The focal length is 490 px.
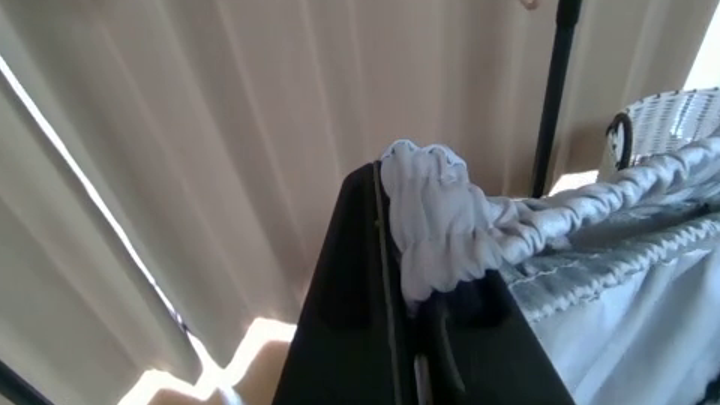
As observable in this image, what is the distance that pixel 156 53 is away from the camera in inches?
25.64

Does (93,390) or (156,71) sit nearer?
(156,71)

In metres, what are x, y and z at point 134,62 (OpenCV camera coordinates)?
(-0.304, -0.190, 0.652)

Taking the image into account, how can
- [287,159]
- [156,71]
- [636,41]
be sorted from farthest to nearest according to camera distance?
[636,41], [287,159], [156,71]

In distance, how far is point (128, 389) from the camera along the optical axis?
1.026 m

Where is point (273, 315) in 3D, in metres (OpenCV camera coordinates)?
(-0.188, 0.247, 1.068)

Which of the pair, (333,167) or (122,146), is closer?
(122,146)

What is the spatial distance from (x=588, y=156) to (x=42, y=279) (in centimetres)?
122.4

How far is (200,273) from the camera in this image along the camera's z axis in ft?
3.022

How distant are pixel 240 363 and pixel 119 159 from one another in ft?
1.846

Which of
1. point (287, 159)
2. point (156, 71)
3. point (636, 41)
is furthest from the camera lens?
point (636, 41)

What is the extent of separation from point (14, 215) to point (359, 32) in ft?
1.960

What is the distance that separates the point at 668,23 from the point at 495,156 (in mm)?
490

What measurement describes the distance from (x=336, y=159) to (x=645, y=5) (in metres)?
0.735

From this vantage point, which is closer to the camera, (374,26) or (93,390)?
(374,26)

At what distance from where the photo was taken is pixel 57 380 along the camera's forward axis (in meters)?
0.907

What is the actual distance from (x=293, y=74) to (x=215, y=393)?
71.1 cm

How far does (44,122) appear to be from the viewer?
0.637 metres

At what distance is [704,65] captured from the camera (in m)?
1.201

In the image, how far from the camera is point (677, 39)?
1.131m

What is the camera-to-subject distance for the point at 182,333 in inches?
38.71

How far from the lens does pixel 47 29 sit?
22.93 inches

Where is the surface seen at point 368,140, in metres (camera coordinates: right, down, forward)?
(0.016, -0.117, 0.907)
